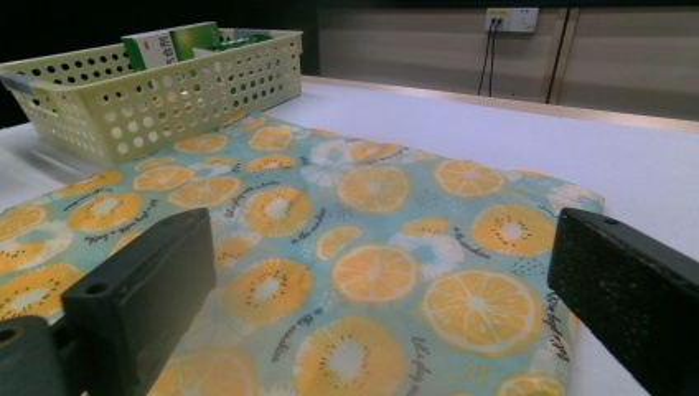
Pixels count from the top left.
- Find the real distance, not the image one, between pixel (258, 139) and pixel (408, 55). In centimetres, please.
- 138.7 cm
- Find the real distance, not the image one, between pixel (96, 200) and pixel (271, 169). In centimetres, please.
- 12.8 cm
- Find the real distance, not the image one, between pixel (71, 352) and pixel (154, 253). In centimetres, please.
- 2.0 cm
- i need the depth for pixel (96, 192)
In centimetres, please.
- 27.2 cm
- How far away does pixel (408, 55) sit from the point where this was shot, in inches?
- 62.2 in
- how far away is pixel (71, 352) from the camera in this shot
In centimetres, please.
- 5.4 cm
